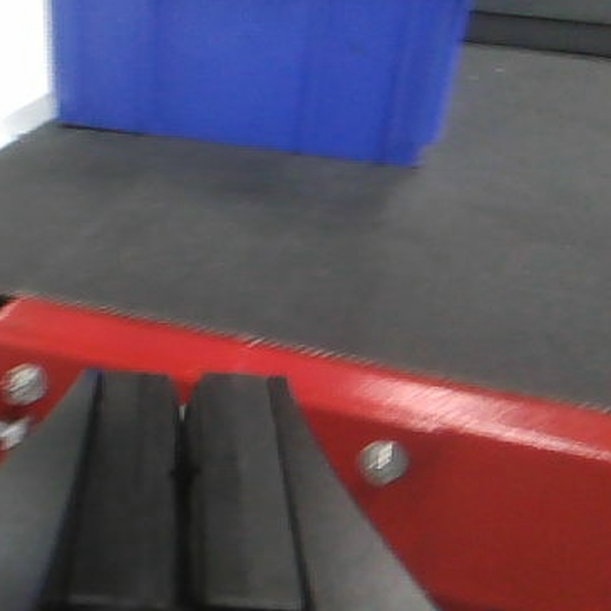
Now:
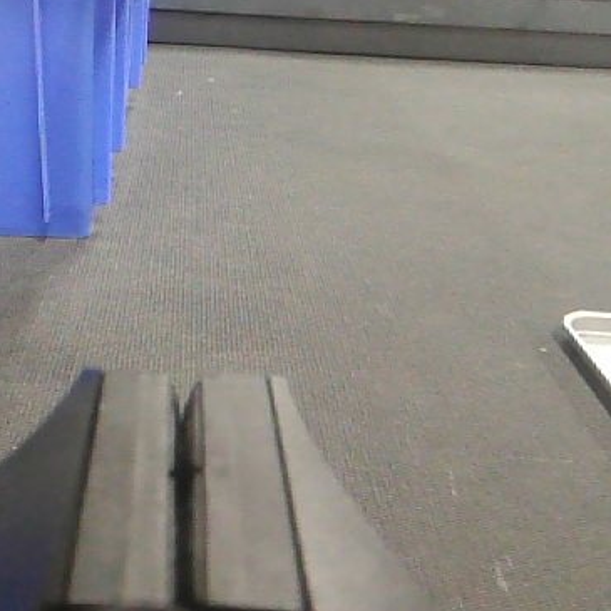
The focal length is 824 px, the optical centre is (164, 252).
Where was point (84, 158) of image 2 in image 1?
[426, 105]
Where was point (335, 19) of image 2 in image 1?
out of view
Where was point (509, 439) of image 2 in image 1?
out of view
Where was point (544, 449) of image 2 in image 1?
out of view
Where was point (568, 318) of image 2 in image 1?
out of view
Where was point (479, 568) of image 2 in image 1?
out of view
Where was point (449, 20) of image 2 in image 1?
out of view
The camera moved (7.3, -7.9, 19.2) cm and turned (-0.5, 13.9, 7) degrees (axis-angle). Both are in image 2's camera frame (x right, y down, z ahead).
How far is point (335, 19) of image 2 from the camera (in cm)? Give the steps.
Same point in image 1: out of view, so can't triangulate
Estimated depth ≈ 100.5 cm
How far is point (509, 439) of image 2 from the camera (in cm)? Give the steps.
Same point in image 1: out of view, so can't triangulate
Estimated depth ≈ 34.3 cm
